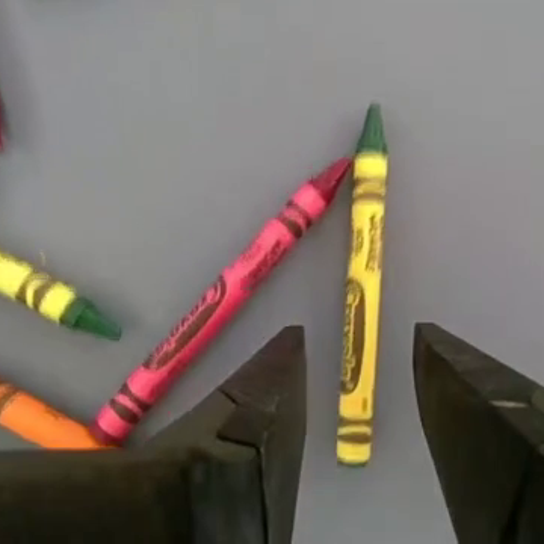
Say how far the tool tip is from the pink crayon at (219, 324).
The separation between the fingertips and the pink crayon at (219, 324) measures 3.6 cm.
